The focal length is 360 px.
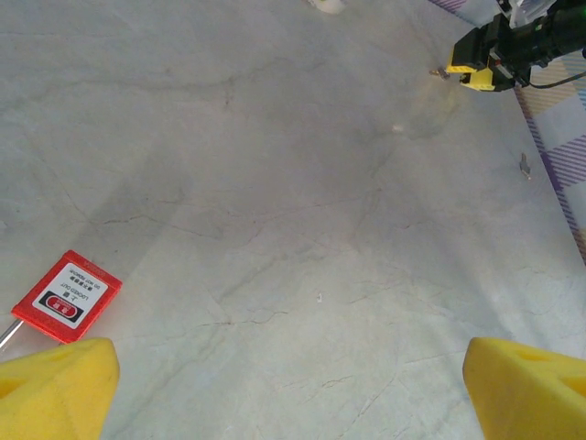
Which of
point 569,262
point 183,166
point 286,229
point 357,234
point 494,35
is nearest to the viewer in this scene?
point 183,166

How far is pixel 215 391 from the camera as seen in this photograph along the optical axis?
25.0 cm

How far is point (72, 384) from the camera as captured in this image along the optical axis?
76 mm

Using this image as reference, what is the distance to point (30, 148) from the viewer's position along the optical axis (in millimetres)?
244

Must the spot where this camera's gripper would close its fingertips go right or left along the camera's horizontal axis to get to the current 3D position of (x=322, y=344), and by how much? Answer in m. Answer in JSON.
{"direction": "right", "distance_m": 0.029}

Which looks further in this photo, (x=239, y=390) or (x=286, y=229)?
(x=286, y=229)

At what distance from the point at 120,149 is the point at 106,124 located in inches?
0.92

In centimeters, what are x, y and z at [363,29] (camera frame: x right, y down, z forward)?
(11.1, -28.0, 52.2)

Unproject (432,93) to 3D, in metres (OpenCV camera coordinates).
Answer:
(0.227, -0.201, 0.561)

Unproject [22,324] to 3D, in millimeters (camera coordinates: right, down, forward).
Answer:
(-156, 61, 209)

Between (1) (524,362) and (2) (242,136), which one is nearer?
(1) (524,362)

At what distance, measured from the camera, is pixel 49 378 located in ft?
0.227

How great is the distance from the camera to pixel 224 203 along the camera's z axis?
30.6cm

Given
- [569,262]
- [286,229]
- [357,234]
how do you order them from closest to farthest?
1. [286,229]
2. [357,234]
3. [569,262]

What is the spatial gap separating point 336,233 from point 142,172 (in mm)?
187

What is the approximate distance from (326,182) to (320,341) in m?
0.158

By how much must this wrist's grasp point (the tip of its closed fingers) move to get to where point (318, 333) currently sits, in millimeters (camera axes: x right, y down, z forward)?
(25, 61, 216)

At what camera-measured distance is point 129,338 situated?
23.5cm

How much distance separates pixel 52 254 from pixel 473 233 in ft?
1.562

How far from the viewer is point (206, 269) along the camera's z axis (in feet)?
0.911

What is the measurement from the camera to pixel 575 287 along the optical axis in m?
0.581

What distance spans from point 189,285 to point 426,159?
0.366m

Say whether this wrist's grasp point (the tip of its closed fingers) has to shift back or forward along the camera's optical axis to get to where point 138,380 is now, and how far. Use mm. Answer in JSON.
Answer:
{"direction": "forward", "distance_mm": 137}

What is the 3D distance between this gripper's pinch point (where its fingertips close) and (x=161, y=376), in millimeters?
180

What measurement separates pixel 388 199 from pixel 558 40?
0.305 m

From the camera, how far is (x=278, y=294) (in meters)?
0.302
